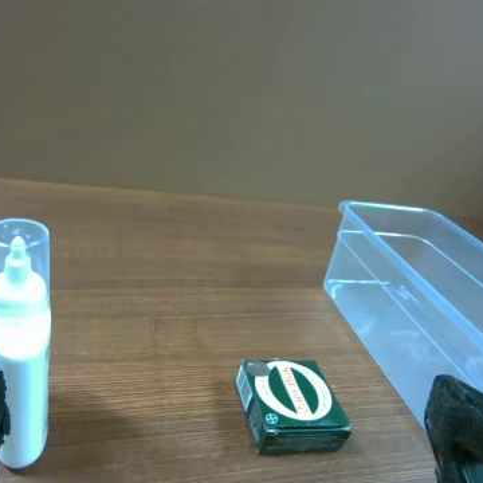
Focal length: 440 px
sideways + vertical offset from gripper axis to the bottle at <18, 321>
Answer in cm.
Left 9.2cm, then down 4.8cm.
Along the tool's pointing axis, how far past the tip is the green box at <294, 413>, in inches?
Approximately 5.4in.
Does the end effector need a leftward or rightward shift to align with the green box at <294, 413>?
Right.
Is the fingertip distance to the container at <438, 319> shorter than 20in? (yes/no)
Yes.
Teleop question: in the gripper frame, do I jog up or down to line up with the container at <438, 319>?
Down.
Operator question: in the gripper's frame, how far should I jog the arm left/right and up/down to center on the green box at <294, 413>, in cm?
Right 5.0cm, then down 15.7cm.
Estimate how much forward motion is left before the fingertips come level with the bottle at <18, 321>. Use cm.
Approximately 9.2cm.
